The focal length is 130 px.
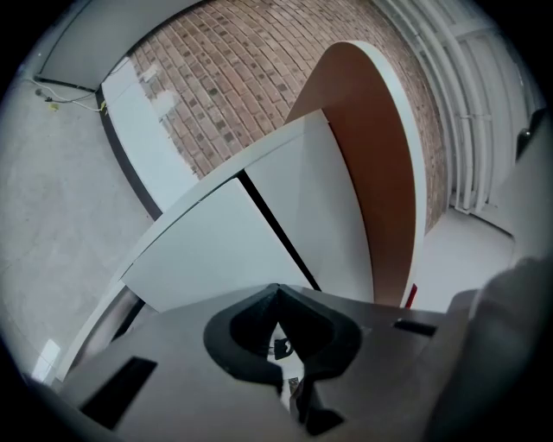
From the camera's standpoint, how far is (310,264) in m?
0.131

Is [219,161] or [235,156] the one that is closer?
[235,156]

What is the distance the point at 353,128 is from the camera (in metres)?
0.066

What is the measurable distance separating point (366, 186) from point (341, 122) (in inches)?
2.05

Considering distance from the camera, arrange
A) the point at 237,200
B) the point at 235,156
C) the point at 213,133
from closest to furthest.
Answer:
1. the point at 235,156
2. the point at 237,200
3. the point at 213,133

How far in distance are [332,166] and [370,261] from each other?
5.20 inches

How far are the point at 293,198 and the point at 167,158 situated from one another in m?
0.765

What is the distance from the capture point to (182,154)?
543 mm

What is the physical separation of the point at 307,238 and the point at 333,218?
0.102 feet

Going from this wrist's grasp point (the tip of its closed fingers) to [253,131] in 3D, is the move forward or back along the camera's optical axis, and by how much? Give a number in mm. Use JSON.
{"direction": "forward", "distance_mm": 439}

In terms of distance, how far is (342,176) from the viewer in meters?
0.100

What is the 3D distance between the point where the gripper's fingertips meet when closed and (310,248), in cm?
3.9

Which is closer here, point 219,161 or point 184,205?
point 184,205

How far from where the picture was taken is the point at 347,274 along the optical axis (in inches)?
5.71

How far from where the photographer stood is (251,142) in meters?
0.566

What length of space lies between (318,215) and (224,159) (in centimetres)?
62.4

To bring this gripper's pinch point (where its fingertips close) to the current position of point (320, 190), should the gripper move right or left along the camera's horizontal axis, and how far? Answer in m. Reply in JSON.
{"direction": "right", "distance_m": 0.029}

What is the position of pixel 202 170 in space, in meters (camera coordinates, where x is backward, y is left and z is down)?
(-0.589, 0.366, -0.250)

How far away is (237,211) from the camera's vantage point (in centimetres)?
10.9

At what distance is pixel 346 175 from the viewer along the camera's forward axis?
10.0 centimetres

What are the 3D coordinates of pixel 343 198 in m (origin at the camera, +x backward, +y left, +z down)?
(-0.107, -0.061, -0.018)

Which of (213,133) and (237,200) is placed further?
(213,133)

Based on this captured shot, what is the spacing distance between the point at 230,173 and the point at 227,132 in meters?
0.614

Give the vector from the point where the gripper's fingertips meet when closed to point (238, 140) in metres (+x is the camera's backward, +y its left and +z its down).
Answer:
(-0.447, 0.180, -0.435)

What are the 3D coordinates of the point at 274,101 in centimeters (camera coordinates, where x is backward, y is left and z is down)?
(-50.0, 0.2, -57.2)

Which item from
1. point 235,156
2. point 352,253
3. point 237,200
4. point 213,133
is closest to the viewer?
point 235,156

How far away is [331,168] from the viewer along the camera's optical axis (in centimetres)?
9.7
